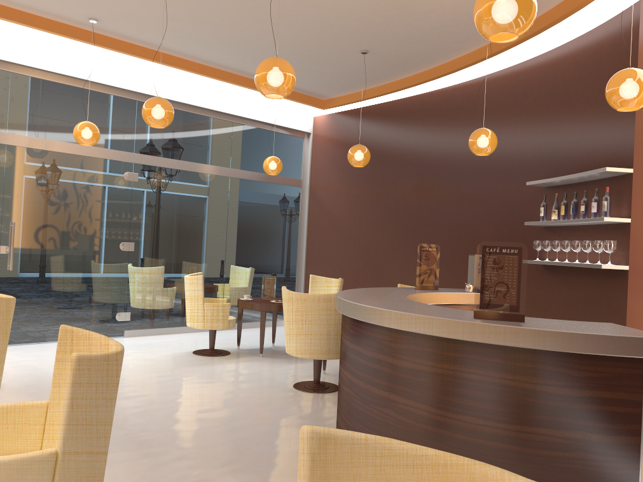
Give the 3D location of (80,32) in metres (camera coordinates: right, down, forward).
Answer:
(-3.00, -2.59, 7.01)

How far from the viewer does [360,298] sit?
385 cm

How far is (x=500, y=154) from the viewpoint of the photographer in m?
7.08

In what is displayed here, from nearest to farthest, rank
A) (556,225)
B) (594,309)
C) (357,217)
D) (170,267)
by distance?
(594,309), (556,225), (170,267), (357,217)

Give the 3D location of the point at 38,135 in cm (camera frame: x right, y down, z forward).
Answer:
(-361, -134, 721)

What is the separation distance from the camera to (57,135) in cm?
736

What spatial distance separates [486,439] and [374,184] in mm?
6526

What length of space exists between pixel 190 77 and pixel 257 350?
4.17 meters

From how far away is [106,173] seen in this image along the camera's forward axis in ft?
25.6

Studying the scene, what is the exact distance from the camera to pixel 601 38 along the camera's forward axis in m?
5.59

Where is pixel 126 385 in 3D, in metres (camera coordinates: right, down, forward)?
(-1.88, 1.40, 5.47)

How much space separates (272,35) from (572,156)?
377 cm

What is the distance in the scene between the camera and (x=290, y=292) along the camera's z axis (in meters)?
5.53

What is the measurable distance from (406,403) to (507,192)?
4.46 meters

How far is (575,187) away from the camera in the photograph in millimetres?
5870

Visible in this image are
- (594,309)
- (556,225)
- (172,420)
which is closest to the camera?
(172,420)

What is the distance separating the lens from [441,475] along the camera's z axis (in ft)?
4.13

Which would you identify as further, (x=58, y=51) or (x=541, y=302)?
(x=58, y=51)

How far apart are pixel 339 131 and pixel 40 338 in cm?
563

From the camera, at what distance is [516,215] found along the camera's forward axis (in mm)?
6780

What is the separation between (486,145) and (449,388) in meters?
3.53

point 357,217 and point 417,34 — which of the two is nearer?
point 417,34

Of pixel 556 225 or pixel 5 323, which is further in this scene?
pixel 556 225
